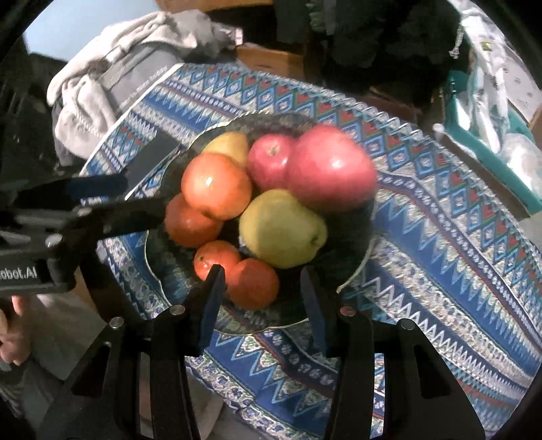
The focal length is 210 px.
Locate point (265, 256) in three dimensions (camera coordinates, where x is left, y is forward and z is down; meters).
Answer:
(-0.003, 0.175, 0.032)

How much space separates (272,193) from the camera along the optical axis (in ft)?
0.598

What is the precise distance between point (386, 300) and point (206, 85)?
44.5cm

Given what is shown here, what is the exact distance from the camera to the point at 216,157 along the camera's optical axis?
16.7 centimetres

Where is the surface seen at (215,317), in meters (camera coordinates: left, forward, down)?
(0.022, 0.090, 0.047)

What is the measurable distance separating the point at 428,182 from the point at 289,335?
0.720 feet

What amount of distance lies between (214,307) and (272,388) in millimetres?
132

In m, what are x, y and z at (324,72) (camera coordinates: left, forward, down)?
(-0.236, 0.631, -0.561)

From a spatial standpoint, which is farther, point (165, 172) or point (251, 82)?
point (251, 82)

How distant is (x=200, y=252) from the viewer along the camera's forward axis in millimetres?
197

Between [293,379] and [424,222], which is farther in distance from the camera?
[424,222]

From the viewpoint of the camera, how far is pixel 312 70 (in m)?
0.611

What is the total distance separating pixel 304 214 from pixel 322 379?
15.4 cm

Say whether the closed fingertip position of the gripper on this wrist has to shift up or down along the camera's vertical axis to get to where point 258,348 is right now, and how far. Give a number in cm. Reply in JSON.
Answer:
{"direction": "down", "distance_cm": 9.5}

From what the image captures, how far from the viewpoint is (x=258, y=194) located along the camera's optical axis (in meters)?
0.218

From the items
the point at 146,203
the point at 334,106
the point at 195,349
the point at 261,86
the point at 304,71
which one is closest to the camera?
the point at 195,349

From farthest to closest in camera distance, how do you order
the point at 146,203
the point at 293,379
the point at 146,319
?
the point at 146,319, the point at 293,379, the point at 146,203

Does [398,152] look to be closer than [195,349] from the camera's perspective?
No

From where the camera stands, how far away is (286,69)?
0.635m

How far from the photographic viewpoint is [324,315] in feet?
0.246

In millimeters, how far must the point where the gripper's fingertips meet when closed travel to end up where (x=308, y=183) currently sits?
73

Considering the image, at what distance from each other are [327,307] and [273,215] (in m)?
0.100

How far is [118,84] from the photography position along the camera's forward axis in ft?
1.106

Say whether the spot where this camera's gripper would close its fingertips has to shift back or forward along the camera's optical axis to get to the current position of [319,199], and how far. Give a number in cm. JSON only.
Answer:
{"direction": "forward", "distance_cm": 2.2}

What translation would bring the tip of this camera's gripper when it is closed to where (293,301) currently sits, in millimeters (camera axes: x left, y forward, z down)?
(-27, 50, 39)

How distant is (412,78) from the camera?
1.181ft

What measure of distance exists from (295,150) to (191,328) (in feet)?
0.452
